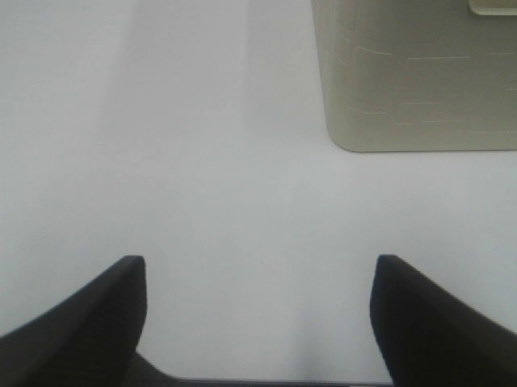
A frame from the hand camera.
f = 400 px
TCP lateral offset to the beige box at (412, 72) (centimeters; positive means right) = +12.2
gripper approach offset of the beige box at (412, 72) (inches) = 8.5
